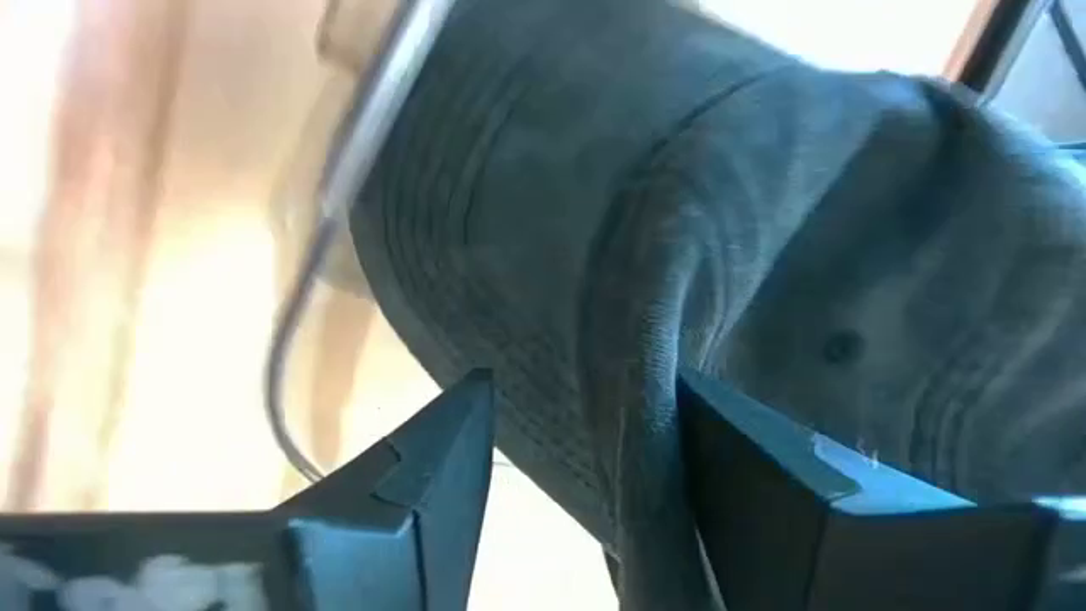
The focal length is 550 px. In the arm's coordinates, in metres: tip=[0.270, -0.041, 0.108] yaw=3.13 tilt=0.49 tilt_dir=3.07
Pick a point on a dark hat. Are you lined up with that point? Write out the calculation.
Dark hat: pixel (654, 408)
Going straight down, the gripper lands at: (596, 401)
Error right in the picture: about -0.002 m
Error up in the picture: about 0.010 m
Picture right, in the arm's axes = (cos(yaw), sin(yaw)) = (cos(3.13), sin(3.13)) = (-1.000, 0.012)
Picture up, in the arm's axes = (-sin(yaw), cos(yaw)) = (-0.012, -1.000)
Move = error right * picture right + error up * picture up = -0.002 * (-1.000, 0.012) + 0.010 * (-0.012, -1.000) = (0.002, -0.010) m
New position = tip + move = (0.270, -0.041) + (0.002, -0.010) = (0.272, -0.051) m
Distance to move = sqrt(0.002^2 + (-0.010)^2) = 0.010 m
Lined up (within 0.02 m)? 0.010 < 0.02, so yes
